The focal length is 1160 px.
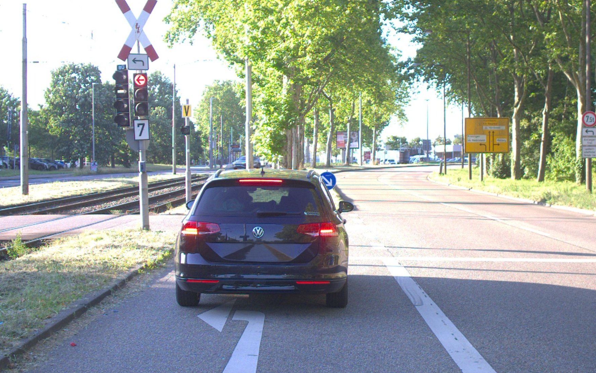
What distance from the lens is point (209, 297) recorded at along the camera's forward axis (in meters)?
11.4

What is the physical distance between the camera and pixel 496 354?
9495mm

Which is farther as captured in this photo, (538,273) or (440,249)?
(440,249)

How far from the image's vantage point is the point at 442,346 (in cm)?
989

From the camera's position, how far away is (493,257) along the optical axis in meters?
18.9

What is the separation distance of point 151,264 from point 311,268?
5.18 metres

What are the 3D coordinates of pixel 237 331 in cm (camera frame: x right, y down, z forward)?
(-56, 133, 1073)

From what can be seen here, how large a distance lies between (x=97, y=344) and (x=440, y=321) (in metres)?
3.50

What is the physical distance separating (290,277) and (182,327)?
3.71 ft

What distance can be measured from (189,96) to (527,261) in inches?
706

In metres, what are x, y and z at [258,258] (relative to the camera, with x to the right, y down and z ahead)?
(-0.39, 0.69, 11.29)

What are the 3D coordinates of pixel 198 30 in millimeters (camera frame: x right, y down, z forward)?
(-6155, -9555, 71542)

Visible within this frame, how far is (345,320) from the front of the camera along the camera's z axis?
1139cm

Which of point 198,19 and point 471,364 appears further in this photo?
point 198,19

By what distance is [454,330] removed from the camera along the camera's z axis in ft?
35.4

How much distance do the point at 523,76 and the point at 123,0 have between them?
60461 millimetres

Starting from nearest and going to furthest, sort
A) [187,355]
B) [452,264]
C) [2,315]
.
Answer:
[187,355]
[2,315]
[452,264]

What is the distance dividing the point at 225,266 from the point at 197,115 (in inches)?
927

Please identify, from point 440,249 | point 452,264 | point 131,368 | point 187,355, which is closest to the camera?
point 131,368

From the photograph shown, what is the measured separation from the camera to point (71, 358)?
9151 millimetres

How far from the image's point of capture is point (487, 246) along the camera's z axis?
2145cm

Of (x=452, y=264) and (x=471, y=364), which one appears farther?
(x=452, y=264)

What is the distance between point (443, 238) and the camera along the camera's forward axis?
23452mm
